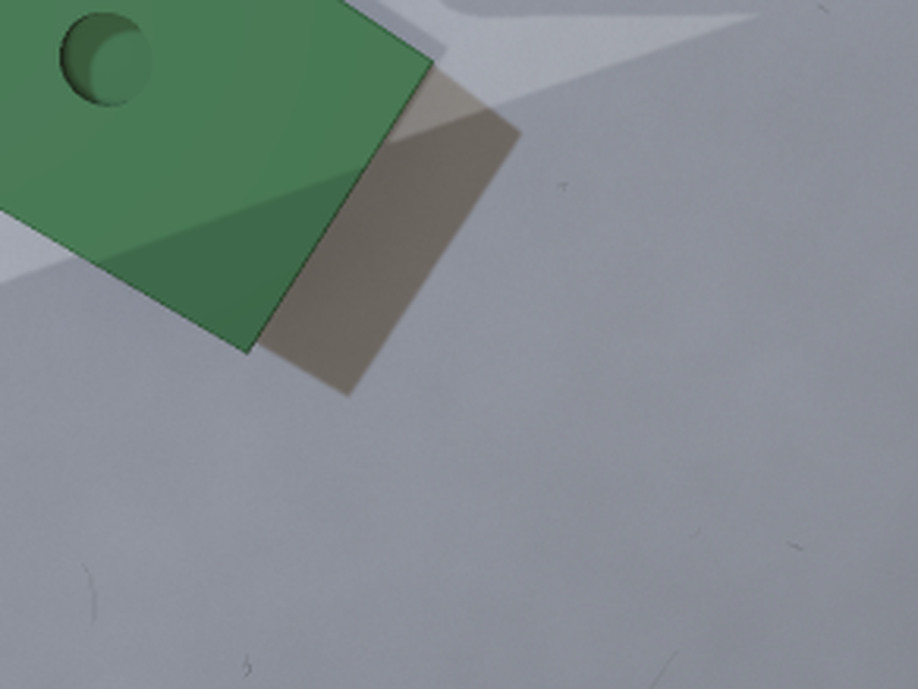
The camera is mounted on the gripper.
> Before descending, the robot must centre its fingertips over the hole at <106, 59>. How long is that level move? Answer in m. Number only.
0.07
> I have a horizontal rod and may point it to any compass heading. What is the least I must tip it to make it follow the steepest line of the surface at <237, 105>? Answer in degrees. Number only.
0
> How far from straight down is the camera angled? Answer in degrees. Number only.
17
